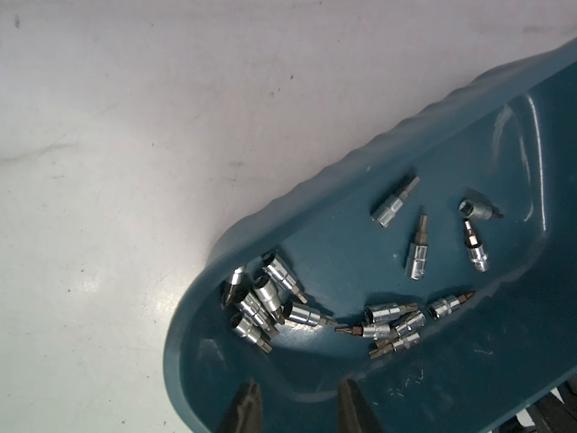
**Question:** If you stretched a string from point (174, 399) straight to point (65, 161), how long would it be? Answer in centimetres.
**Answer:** Estimated: 10.5 centimetres.

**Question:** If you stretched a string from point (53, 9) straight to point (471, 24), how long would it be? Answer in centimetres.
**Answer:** Estimated: 19.0 centimetres.

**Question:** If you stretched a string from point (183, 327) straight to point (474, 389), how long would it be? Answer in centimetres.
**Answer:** Estimated: 18.1 centimetres.

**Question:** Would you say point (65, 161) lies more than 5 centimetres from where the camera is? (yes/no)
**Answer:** Yes.

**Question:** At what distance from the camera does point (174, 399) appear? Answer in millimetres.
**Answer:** It's 98 millimetres away.

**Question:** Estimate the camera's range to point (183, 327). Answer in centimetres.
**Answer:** The camera is 9.0 centimetres from point (183, 327).

